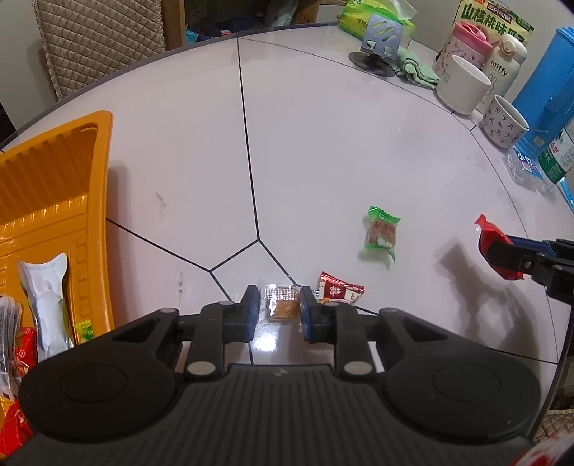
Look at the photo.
Tell me which of point 357,412 and point 382,31 is more distant from the lens.
Answer:
Point 382,31
Distance of point 137,164 from the lens? Round it.
Answer:
23 cm
What's the range from the camera to point 100,88? Round it.
Answer:
28 cm
Range to point 349,100? Round it.
Answer:
32 cm
farther from camera: point 326,90 or point 201,154?
Answer:
Point 326,90
What's the straight distance from point 382,31 over to point 326,90? Round it.
Answer:
17 cm
